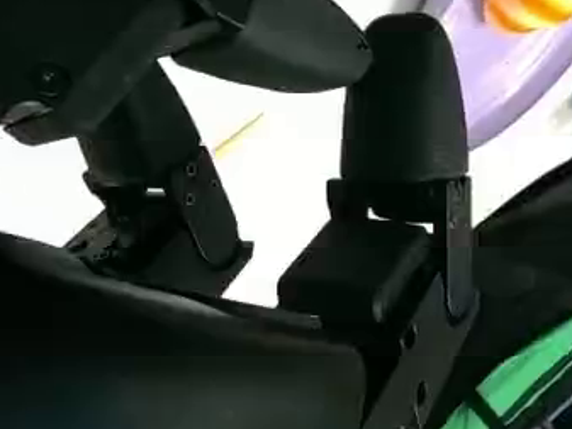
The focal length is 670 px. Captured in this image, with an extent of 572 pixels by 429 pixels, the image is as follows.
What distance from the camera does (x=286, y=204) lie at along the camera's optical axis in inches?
15.89

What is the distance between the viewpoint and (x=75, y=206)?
30.2cm

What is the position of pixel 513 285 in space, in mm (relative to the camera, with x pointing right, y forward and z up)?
(340, 962, -107)

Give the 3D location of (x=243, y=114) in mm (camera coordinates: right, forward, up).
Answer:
(-19, 320, 48)

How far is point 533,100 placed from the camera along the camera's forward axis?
45.8cm

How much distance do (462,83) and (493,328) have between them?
0.616m

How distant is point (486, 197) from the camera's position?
0.617 m

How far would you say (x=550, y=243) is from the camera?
0.987 meters

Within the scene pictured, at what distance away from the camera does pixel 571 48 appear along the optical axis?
1.462 ft

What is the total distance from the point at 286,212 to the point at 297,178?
0.092ft

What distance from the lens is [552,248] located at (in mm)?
984

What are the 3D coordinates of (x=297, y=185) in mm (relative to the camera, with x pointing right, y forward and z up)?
(8, 396, 17)

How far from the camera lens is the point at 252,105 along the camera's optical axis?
32.0cm

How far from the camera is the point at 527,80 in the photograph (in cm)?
45.7
